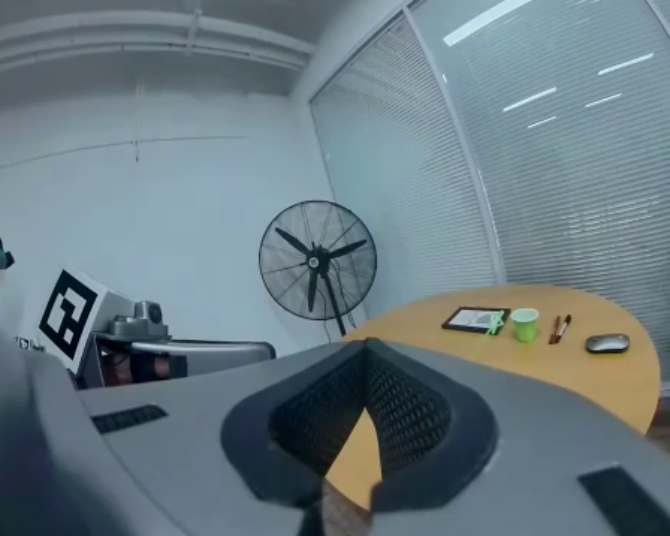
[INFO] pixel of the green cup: column 525, row 324
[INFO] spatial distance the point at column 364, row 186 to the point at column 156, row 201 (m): 1.43
